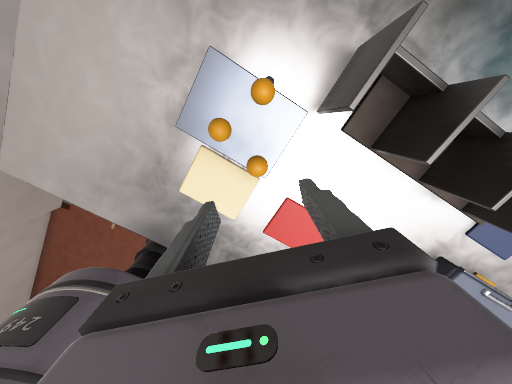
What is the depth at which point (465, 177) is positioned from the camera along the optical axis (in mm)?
276

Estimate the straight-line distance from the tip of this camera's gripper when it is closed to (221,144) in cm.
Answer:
16.9

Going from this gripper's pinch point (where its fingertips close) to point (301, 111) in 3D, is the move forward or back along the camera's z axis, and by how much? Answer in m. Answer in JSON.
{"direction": "forward", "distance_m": 0.114}

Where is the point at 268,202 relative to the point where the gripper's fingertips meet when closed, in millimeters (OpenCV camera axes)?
(22, 11, 191)

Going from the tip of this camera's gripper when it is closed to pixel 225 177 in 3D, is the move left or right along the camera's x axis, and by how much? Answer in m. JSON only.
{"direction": "left", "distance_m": 0.057}

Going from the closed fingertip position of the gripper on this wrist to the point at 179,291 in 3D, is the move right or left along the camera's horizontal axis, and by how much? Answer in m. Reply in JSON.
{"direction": "left", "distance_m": 0.028}

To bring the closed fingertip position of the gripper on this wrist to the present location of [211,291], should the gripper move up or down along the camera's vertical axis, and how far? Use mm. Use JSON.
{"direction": "down", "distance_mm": 23}

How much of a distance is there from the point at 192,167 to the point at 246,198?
0.112 metres

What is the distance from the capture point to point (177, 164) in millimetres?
353

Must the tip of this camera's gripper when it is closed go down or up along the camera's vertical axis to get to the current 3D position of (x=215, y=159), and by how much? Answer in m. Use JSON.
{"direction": "up", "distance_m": 0.066}

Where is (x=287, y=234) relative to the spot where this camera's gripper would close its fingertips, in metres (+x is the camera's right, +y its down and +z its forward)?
(0.061, 0.076, 0.205)

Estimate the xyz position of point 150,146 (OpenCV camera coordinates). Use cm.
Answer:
(-18.5, -8.0, 34.2)

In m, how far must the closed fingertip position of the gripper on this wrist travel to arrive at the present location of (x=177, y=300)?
0.128

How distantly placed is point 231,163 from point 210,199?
0.081 metres

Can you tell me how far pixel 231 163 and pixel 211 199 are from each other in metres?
0.080

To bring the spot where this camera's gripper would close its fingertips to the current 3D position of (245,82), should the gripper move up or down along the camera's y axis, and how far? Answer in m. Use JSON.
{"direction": "up", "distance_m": 0.170}

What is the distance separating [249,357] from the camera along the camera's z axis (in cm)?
4.1

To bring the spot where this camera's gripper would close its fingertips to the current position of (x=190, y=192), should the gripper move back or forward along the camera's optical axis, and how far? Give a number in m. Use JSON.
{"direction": "forward", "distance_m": 0.177}

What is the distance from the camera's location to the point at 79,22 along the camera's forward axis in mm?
282

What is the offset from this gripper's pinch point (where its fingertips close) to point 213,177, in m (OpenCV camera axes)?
(-0.079, -0.036, 0.166)
